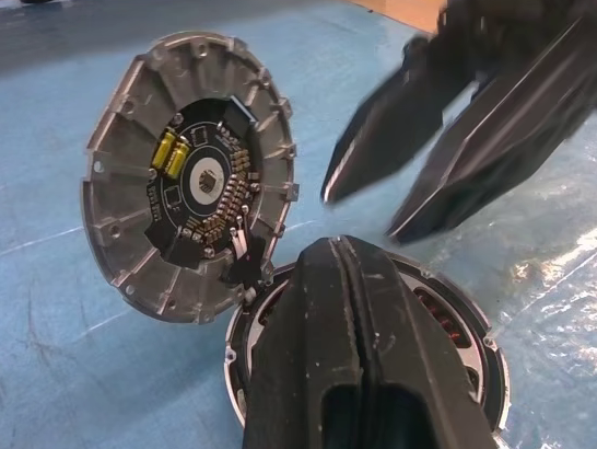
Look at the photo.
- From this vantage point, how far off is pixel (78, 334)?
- about 18.6cm
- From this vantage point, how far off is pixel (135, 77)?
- about 10.8cm
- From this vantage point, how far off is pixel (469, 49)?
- about 14.9cm
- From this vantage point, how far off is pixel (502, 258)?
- about 22.4cm
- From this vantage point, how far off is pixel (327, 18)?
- about 49.2cm
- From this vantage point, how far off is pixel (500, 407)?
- about 13.3cm
